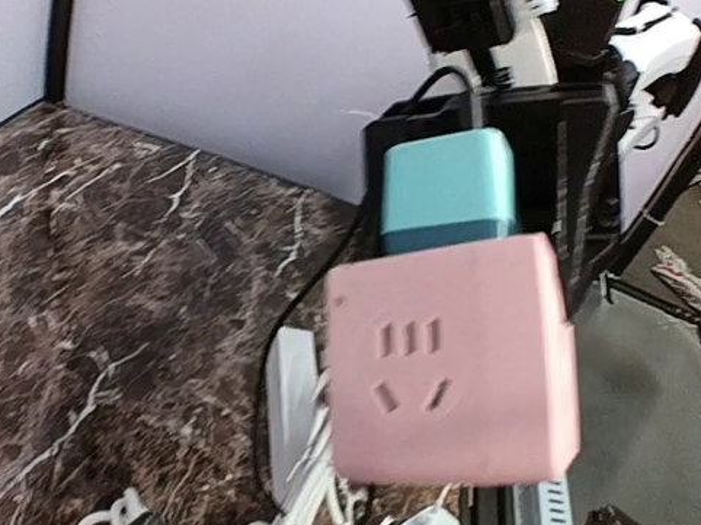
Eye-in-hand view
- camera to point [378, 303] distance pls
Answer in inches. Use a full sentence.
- In camera coordinates, point [378, 303] has a depth of 5.0 in.
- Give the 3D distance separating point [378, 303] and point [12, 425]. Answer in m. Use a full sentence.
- Point [378, 303] and point [12, 425] are 0.358 m apart.
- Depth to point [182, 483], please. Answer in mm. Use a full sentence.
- The estimated depth of point [182, 483] from the camera is 342 mm.
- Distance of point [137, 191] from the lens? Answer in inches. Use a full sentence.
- Looking through the camera, point [137, 191] is about 23.2 in away.
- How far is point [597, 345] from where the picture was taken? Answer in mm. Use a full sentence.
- Point [597, 345] appears at a camera distance of 653 mm.
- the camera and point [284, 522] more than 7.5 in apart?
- Yep.
